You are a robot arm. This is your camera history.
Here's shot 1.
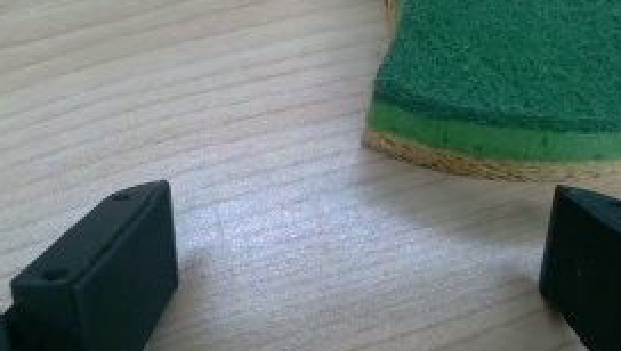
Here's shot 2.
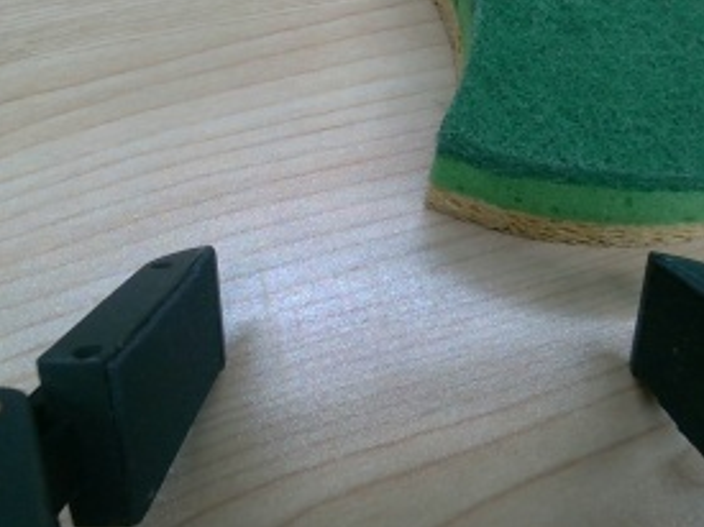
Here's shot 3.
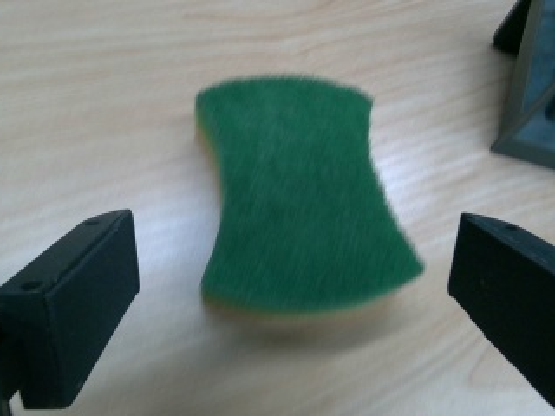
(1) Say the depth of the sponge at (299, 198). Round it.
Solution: approx. 14 cm
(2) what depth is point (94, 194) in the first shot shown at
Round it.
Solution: approx. 11 cm
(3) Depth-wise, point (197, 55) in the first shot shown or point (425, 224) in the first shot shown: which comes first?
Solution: point (425, 224) in the first shot shown
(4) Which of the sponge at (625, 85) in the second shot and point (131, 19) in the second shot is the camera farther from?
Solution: point (131, 19) in the second shot
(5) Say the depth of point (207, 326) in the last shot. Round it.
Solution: approx. 14 cm
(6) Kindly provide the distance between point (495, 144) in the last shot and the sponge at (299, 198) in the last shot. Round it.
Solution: approx. 12 cm
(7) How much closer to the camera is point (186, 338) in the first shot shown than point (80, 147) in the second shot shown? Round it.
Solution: 3 cm
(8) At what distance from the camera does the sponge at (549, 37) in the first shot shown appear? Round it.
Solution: approx. 10 cm
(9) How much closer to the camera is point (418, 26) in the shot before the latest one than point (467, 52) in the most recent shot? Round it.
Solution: 9 cm
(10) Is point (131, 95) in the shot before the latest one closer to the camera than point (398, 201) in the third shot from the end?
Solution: no
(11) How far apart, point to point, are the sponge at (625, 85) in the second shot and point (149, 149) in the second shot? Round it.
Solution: approx. 10 cm
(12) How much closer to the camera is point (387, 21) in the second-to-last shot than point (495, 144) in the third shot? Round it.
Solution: 5 cm
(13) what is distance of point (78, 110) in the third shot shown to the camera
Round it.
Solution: approx. 17 cm
